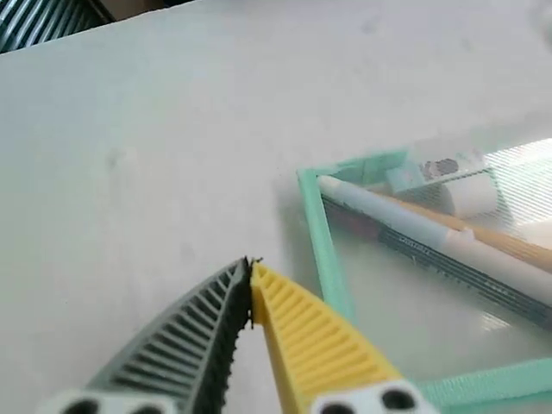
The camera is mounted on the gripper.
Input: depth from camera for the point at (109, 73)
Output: The camera is 36.3 cm from the point at (109, 73).
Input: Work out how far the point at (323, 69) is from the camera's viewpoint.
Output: It's about 29.3 cm away.
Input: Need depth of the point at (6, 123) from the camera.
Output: Roughly 36.0 cm.
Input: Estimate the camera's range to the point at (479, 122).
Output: Roughly 23.6 cm.
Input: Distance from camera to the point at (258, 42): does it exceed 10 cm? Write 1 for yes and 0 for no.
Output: 1
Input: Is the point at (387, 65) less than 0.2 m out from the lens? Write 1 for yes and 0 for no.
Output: 0
